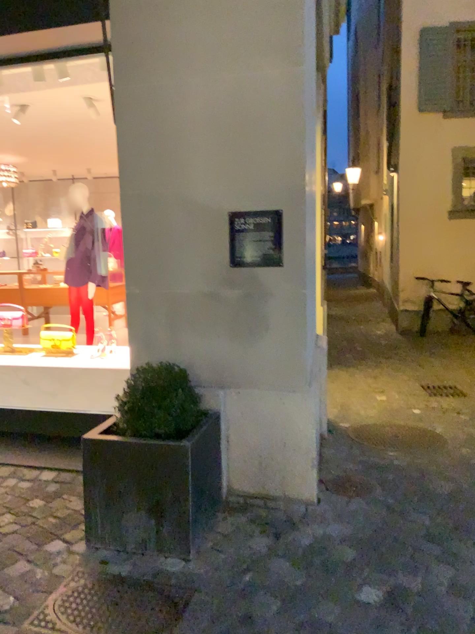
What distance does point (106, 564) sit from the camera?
7.10 feet

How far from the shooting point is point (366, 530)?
2.44 m

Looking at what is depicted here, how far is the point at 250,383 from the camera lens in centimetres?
275

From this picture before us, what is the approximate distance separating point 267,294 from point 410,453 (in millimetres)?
1602

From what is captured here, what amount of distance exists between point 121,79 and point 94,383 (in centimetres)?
207

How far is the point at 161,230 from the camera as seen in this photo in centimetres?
276

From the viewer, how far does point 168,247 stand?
9.07 ft

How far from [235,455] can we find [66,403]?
159cm

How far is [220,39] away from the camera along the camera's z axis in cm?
254

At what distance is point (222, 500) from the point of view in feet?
8.84

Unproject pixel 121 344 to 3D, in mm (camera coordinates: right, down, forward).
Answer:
(-903, 268, 4113)

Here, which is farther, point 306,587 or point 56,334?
point 56,334

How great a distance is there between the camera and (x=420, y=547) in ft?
7.55

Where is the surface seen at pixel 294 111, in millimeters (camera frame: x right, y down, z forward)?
(277, -948, 2508)

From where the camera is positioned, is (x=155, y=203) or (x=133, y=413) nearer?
(x=133, y=413)

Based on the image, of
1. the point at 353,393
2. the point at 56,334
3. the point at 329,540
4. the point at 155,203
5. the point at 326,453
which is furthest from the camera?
the point at 353,393

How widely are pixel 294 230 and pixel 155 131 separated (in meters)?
0.88

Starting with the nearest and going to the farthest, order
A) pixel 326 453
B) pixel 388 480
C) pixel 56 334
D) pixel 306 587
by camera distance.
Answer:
pixel 306 587 < pixel 388 480 < pixel 326 453 < pixel 56 334

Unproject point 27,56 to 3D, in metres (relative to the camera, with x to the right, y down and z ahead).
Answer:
(-1.28, -1.55, 3.22)

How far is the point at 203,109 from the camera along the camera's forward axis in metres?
2.62

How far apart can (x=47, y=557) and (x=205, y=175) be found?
1898 mm

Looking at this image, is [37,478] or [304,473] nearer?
[304,473]

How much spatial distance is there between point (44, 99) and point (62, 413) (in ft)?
8.44
